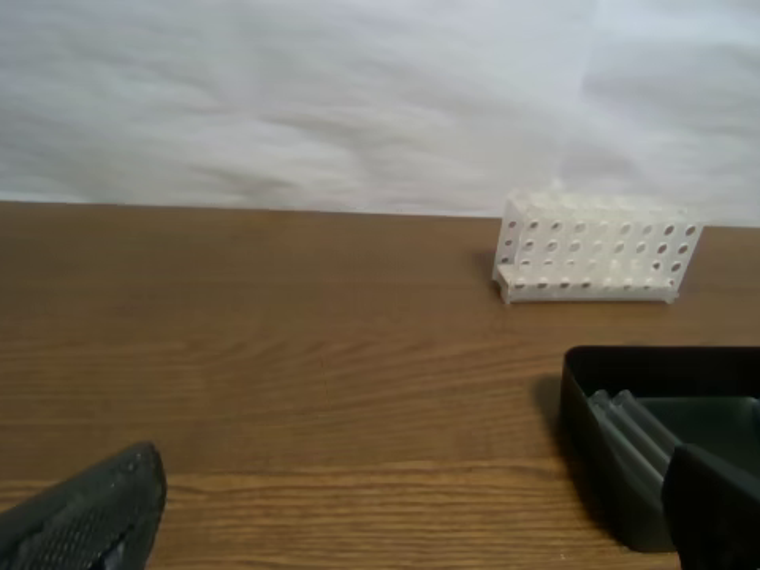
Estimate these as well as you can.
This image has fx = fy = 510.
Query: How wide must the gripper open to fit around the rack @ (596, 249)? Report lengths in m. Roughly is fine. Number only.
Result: 0.10
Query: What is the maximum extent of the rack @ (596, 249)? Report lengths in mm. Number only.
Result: 190
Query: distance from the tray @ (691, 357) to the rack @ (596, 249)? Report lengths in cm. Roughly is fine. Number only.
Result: 14
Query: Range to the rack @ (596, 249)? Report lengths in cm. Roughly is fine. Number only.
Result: 47
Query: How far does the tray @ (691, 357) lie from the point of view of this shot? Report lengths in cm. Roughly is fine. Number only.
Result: 37
